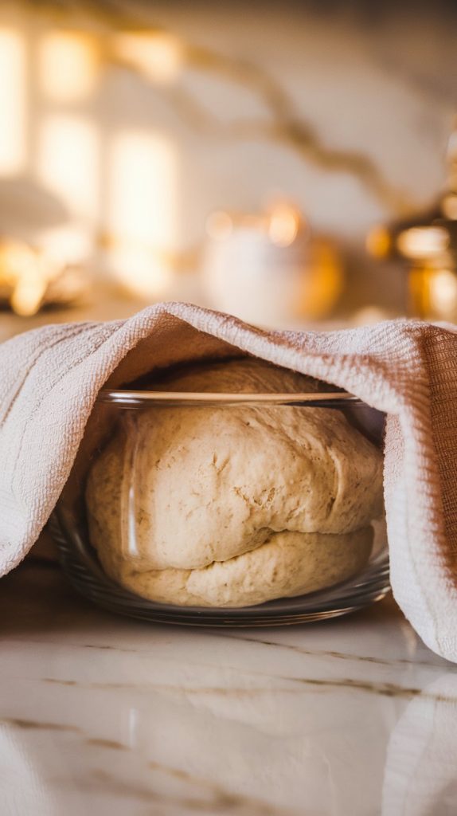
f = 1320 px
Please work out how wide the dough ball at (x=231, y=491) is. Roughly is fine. 18 cm
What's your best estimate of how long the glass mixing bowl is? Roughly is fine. 20 cm
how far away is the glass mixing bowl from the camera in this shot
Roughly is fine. 80 cm
